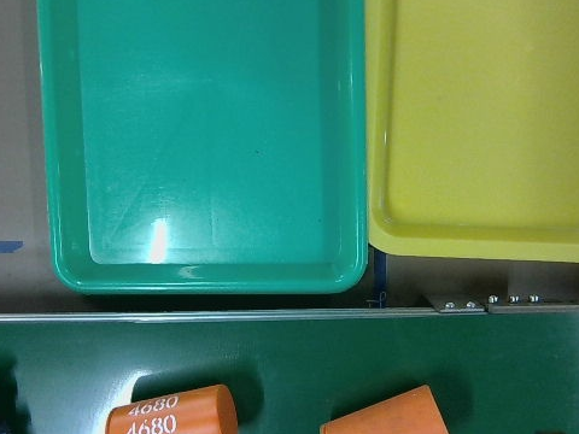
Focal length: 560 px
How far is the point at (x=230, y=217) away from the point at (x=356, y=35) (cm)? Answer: 17.1 cm
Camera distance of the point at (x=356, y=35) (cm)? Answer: 41.8 cm
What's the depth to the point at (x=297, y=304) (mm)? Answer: 461 mm
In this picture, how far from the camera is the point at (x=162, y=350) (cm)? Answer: 40.8 cm
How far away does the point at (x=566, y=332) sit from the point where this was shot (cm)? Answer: 38.0 cm
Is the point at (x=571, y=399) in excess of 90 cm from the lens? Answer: no
